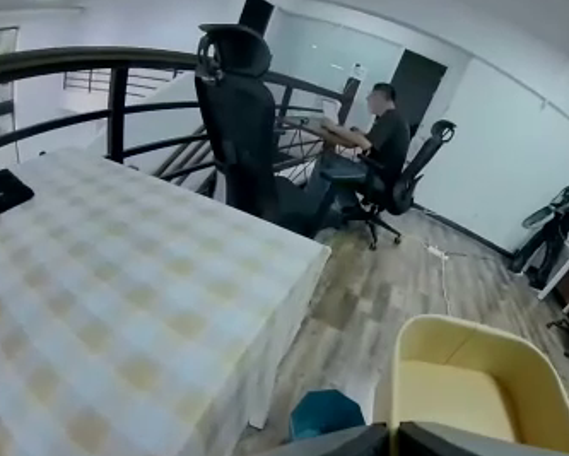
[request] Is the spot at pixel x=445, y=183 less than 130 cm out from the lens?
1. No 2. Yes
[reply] 1
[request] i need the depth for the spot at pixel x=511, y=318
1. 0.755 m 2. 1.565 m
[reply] 2
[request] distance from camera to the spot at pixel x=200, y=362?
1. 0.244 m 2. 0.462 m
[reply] 1
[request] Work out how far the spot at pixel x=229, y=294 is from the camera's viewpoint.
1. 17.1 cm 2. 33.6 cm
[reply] 2
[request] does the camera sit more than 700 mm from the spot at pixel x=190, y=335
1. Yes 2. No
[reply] 2
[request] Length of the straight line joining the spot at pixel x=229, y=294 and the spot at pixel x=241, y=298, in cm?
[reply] 1.6 cm
